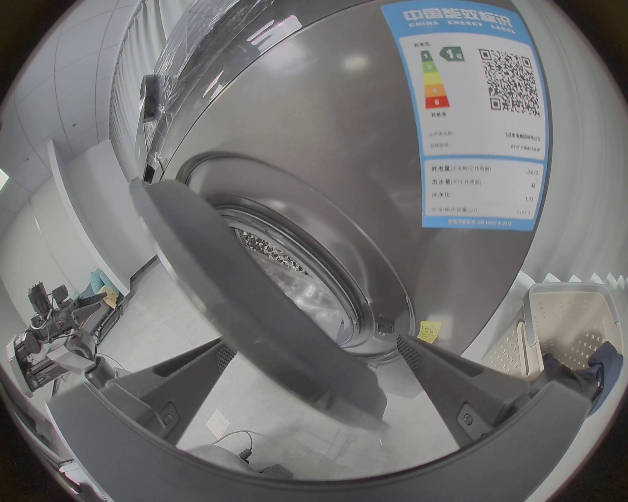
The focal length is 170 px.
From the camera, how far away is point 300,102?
0.233 feet

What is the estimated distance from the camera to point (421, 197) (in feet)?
0.25

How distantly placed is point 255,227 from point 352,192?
0.11 metres

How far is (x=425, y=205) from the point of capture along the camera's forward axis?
0.08 metres

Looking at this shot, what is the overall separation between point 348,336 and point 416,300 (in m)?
0.15

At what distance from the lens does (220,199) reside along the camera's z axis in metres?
0.18

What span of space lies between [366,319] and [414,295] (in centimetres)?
8.5

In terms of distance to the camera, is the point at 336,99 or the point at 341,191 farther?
the point at 341,191

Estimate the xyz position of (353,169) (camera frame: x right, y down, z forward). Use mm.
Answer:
(21, -44, 84)

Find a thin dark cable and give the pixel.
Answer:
(246, 452)

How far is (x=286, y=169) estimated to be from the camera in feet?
0.34

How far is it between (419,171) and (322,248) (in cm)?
9.7

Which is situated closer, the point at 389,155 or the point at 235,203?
the point at 389,155

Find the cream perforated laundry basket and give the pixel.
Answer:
(570, 314)

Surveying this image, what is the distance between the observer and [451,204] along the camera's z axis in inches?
2.71

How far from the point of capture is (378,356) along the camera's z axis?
241 millimetres

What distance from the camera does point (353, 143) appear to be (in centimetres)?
7.5

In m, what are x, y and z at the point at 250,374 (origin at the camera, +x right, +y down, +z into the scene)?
(-0.276, 0.534, 0.611)

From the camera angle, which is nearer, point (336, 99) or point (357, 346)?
point (336, 99)
